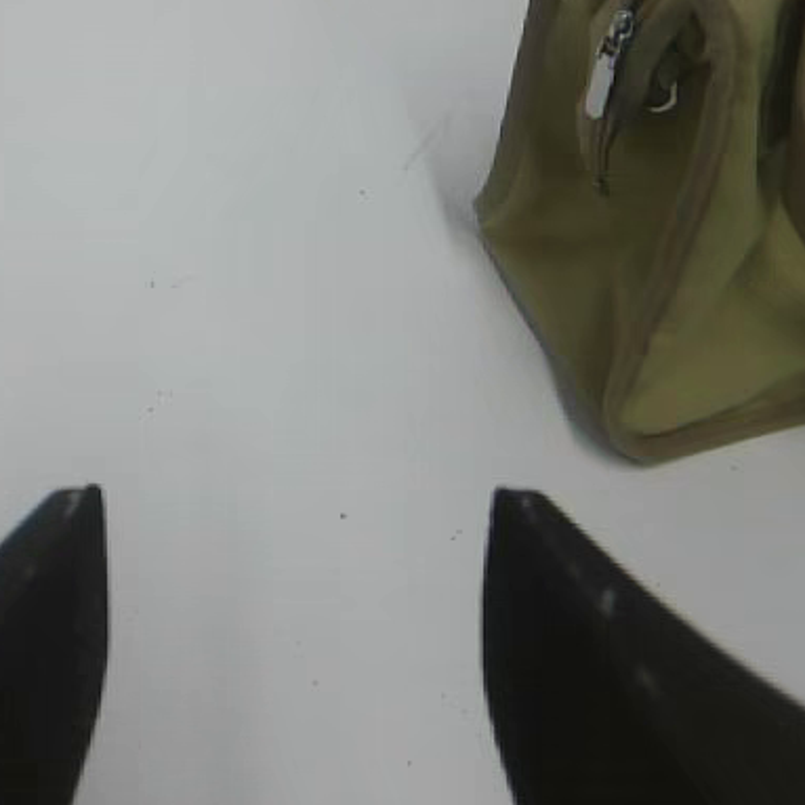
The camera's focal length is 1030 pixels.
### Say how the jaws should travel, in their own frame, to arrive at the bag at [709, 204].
right: 5.3 in / down: 0.9 in / forward: 8.6 in

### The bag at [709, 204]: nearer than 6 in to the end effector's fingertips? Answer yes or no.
no

